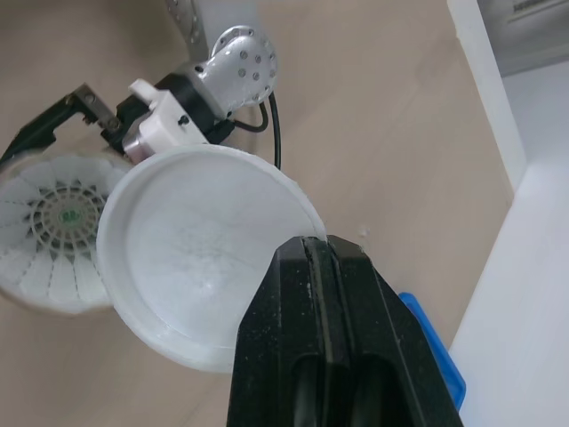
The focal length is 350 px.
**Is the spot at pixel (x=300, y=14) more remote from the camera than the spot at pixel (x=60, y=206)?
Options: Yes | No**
Yes

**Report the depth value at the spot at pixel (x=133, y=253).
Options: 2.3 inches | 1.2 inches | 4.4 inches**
4.4 inches

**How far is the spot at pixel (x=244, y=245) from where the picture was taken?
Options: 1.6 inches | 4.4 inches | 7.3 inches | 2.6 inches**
4.4 inches

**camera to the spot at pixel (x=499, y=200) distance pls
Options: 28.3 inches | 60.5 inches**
28.3 inches

